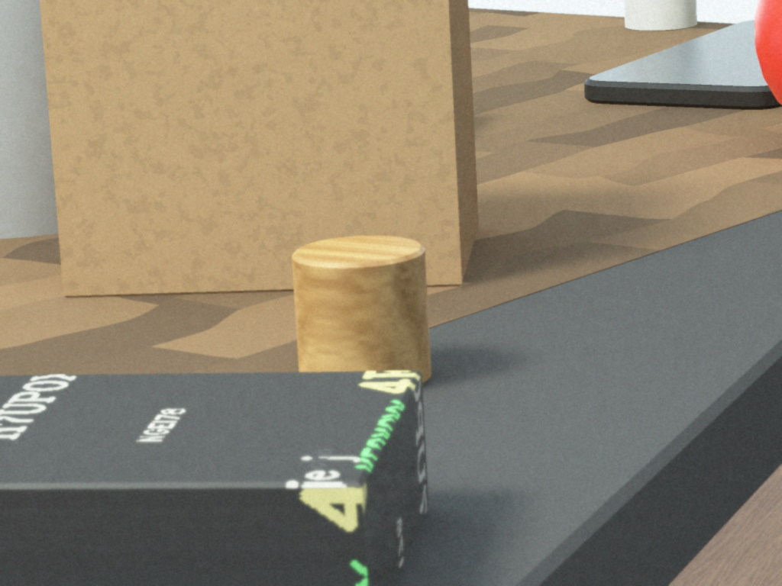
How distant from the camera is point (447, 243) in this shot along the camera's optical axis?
72.2 centimetres

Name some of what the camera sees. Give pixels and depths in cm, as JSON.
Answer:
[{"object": "cylinder", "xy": [362, 305], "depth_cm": 61.9}]

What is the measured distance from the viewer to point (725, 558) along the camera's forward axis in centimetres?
256.2

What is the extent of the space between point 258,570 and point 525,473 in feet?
0.338

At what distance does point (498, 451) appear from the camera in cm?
57.9

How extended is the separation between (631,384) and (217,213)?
0.148m

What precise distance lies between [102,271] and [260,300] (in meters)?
0.044

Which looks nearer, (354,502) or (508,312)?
(354,502)

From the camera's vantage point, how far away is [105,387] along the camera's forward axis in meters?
0.535

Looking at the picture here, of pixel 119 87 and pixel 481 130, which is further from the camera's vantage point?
pixel 481 130

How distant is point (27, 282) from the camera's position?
756 mm

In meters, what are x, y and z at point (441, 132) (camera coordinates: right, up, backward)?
(0.013, 0.041, -0.715)

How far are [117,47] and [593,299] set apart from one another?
0.138m

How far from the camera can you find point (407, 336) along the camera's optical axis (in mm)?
625

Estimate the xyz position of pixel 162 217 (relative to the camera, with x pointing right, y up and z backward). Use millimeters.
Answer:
(-60, 20, -727)

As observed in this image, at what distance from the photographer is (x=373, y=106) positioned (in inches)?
28.15

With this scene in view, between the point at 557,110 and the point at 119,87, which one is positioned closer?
the point at 119,87

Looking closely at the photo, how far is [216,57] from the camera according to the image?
716 millimetres
